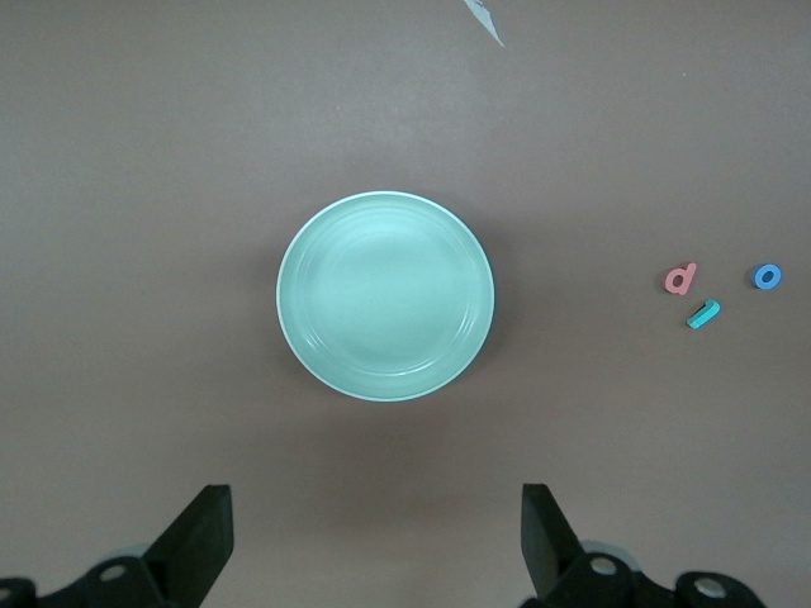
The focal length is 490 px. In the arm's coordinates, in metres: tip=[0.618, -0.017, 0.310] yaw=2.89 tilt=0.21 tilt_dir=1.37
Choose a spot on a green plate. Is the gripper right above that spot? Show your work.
Green plate: at (387, 294)
Where the gripper would land: (393, 278)
Gap right in the image ≈ -0.006 m
Gap up in the image ≈ -0.015 m
Image right, in the arm's axes = (cos(yaw), sin(yaw)) = (cos(2.89), sin(2.89)) = (-0.969, 0.249)
Image up, in the arm's axes = (-sin(yaw), cos(yaw)) = (-0.249, -0.969)
Move = gap right * image right + gap up * image up = -0.006 * (-0.969, 0.249) + (-0.015) * (-0.249, -0.969) = (0.010, 0.013) m
Target = tip + move = (0.618, -0.017) + (0.010, 0.013) = (0.628, -0.004) m
Distance to move = sqrt(0.010^2 + 0.013^2) = 0.016 m
Lined up (within 0.02 m)? 0.016 < 0.02, so yes
